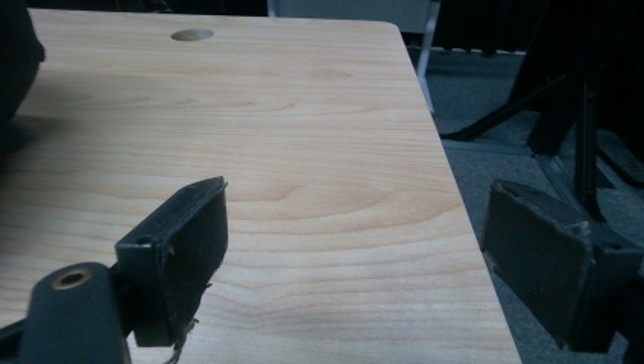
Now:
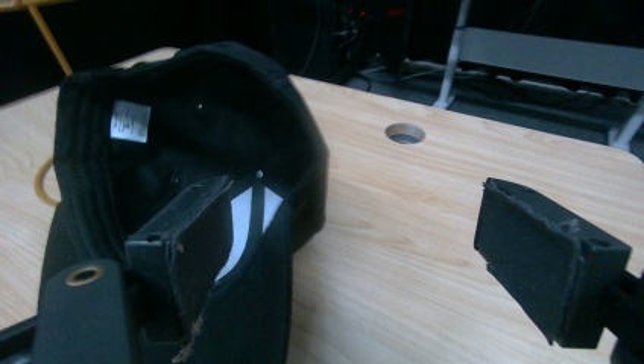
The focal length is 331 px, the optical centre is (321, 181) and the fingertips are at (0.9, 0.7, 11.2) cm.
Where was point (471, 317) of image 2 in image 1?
[252, 135]
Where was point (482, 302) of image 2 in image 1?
[265, 123]
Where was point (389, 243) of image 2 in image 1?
[169, 106]
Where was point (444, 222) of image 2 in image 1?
[230, 82]
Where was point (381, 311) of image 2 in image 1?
[157, 152]
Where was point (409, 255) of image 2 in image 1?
[190, 109]
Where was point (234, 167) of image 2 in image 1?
out of view
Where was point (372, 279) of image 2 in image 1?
[147, 133]
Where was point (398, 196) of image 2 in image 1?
[182, 74]
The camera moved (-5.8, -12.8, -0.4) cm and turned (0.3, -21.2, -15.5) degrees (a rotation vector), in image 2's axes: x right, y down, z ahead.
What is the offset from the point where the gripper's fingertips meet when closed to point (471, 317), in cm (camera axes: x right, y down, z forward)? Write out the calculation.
Same point in image 1: (252, 135)
Lens distortion: small
With the camera's turn undone = (252, 135) rotated by (-0.3, 21.2, 15.5) degrees = (389, 137)
Disparity in y = 137 − 317 = -180 px
Pixels from centre = 137 − 181 = -44 px
Depth = (focal length × move down − pixels from centre × move ahead) ÷ disparity = (331 × (-12.8) − (-44) × (-0.4)) ÷ (-180) = (-4236.8 − 17.6) ÷ (-180) = -4254.4 ÷ (-180) = 23.6 cm
Right of the camera ≈ 10.8 cm
Down from the camera ≈ 9.9 cm
Offset = (right, down, depth) − fingertips = (10.8, 9.9, 23.6) − (0.9, 0.7, 11.2) = (9.9, 9.2, 12.4) cm
Would the fingertips close on that exact spot? no
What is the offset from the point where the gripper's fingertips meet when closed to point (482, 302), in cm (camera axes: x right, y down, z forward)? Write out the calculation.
Same point in image 1: (265, 123)
Lens distortion: small
With the camera's turn undone = (265, 123) rotated by (-0.3, 21.2, 15.5) degrees = (405, 128)
Disparity in y = 128 − 302 = -174 px
Pixels from centre = 128 − 181 = -53 px
Depth = (focal length × move down − pixels from centre × move ahead) ÷ disparity = (331 × (-12.8) − (-53) × (-0.4)) ÷ (-174) = (-4236.8 − 21.2) ÷ (-174) = -4258 ÷ (-174) = 24.5 cm
Right of the camera ≈ 12.0 cm
Down from the camera ≈ 9.1 cm
Offset = (right, down, depth) − fingertips = (12.0, 9.1, 24.5) − (0.9, 0.7, 11.2) = (11.1, 8.4, 13.3) cm
Would the fingertips close on that exact spot? no
